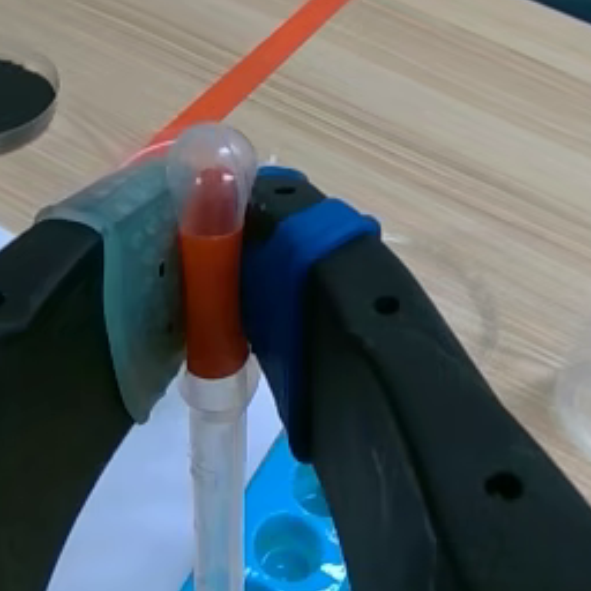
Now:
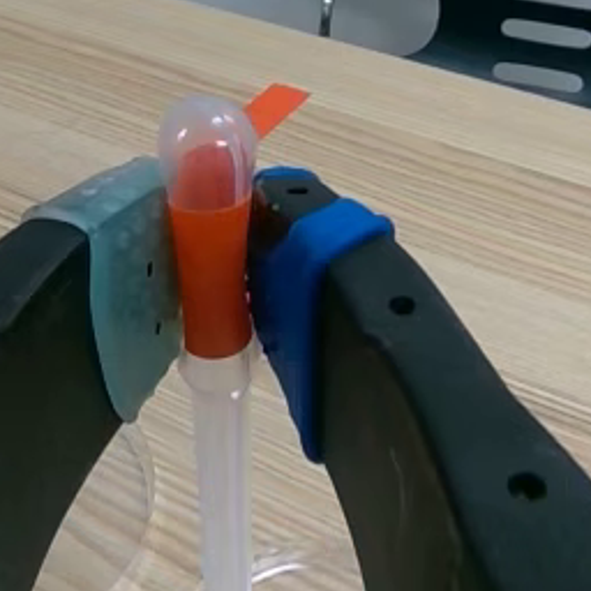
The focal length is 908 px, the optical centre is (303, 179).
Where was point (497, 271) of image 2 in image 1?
[485, 110]
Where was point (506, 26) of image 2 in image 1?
out of view
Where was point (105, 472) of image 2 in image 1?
hidden
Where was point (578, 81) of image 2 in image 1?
out of view
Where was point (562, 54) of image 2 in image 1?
out of view
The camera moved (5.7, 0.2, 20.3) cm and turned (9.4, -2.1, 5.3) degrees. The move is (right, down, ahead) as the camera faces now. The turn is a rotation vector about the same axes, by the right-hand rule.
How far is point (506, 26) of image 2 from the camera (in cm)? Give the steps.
In image 1: out of view, so can't triangulate
Estimated depth ≈ 104.5 cm
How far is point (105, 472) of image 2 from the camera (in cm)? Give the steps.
In image 1: hidden, so can't triangulate
Estimated depth ≈ 23.9 cm
